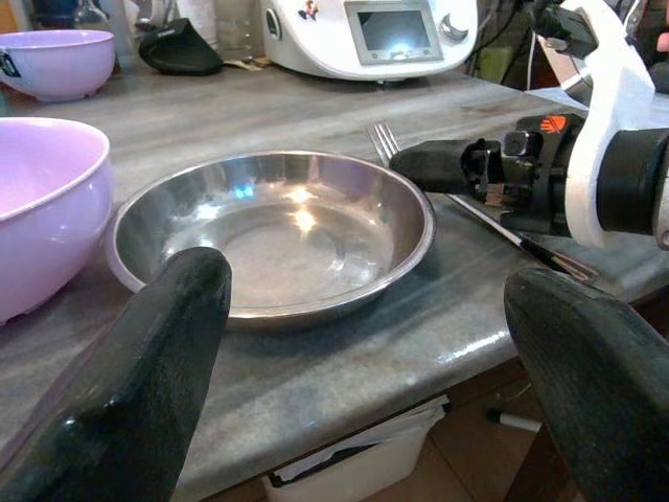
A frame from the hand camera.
depth from camera for the spot at pixel x=466, y=153
Give it in meters. Answer in a sentence.
The distance from the camera to the spot at pixel x=466, y=153 comes out to 0.219 metres.
depth from camera for the spot at pixel x=183, y=307
Give it in meters. Answer in a sentence.
The distance from the camera to the spot at pixel x=183, y=307 comes out to 0.073 metres.
depth from camera for the spot at pixel x=377, y=212
Give it in meters. Answer in a sentence.
The distance from the camera to the spot at pixel x=377, y=212 comes out to 0.249 metres.
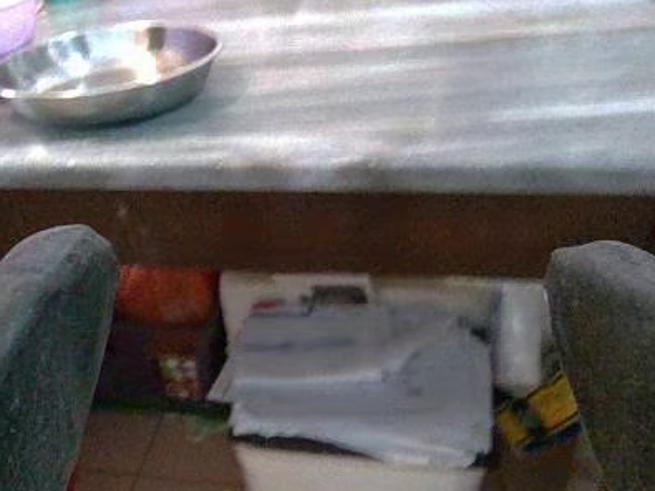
depth from camera for the spot at pixel x=242, y=135
Give it in meters. Answer in a sentence.
The distance from the camera to the spot at pixel x=242, y=135 comes out to 0.384 metres.
depth from camera for the spot at pixel x=219, y=83
Give it in meters. Answer in a sentence.
The distance from the camera to the spot at pixel x=219, y=83 comes out to 0.460 metres.
depth from camera for the spot at pixel x=410, y=12
Give it in meters. Answer in a sentence.
The distance from the camera to the spot at pixel x=410, y=12 comes out to 0.602 metres.
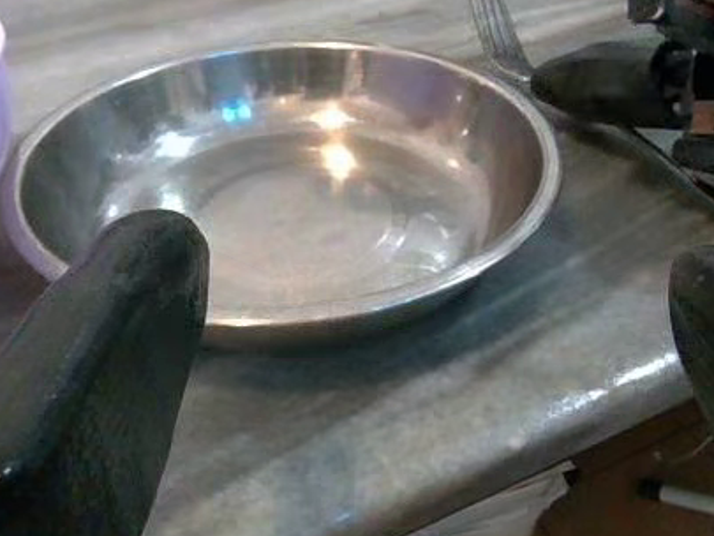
depth from camera for the spot at pixel x=4, y=126
Give it in meters. Answer in a sentence.
The distance from the camera to the spot at pixel x=4, y=126 comes out to 0.191 metres.
depth from camera for the spot at pixel x=392, y=2
Give it in meters. Answer in a sentence.
The distance from the camera to the spot at pixel x=392, y=2 comes out to 0.400 metres.
depth from camera for the spot at pixel x=184, y=4
Give it in meters. Answer in a sentence.
The distance from the camera to the spot at pixel x=184, y=4 comes out to 0.408 metres.
